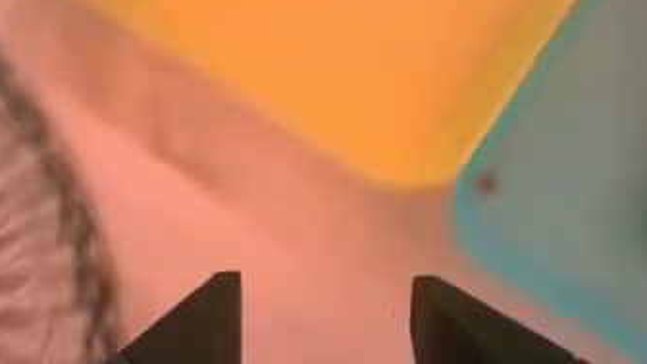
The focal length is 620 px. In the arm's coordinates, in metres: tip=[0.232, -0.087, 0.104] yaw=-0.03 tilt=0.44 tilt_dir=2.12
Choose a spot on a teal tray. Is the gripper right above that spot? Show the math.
Teal tray: pixel (580, 222)
Spot straight below the gripper: (380, 251)
Gap right in the image ~ 0.065 m
Gap up in the image ~ 0.011 m
Image right, in the arm's axes = (cos(yaw), sin(yaw)) = (cos(-0.03), sin(-0.03)) = (1.000, -0.030)
Image up, in the arm's axes = (-sin(yaw), cos(yaw)) = (0.030, 1.000)
Move = gap right * image right + gap up * image up = 0.065 * (1.000, -0.030) + 0.011 * (0.030, 1.000) = (0.065, 0.009) m
Goal = tip + move = (0.232, -0.087) + (0.065, 0.009) = (0.297, -0.078) m
Distance to move = sqrt(0.065**2 + 0.009**2) = 0.066 m
Lined up (within 0.02 m)? 0.066 >= 0.02, so no
